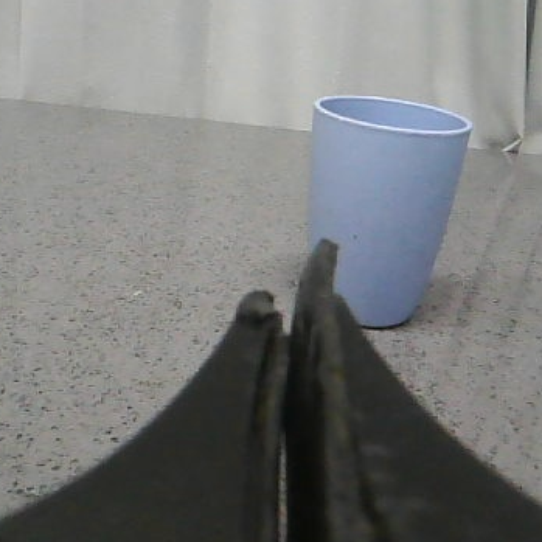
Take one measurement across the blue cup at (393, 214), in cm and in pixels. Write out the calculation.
True size ≈ 6.8 cm
Edge pixels: (309, 203), (448, 222)
Apparent size = sqrt((448 - 309)^2 + (222 - 203)^2) = 140 px
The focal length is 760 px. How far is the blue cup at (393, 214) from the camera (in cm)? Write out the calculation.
Distance = focal length * true size / apparent size = 760 * 6.8 / 140 = 36.9 cm
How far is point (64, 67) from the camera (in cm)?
76.4
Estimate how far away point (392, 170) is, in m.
0.345
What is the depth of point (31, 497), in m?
0.242
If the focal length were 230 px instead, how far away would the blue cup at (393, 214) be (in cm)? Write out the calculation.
Distance = focal length * true size / apparent size = 230 * 6.8 / 140 = 11.2 cm
